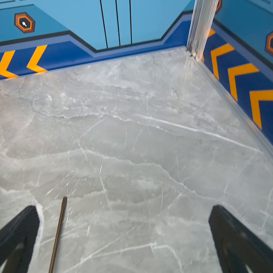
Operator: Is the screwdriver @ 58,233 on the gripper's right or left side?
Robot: left
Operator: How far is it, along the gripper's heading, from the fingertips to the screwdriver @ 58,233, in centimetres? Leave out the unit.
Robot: 8
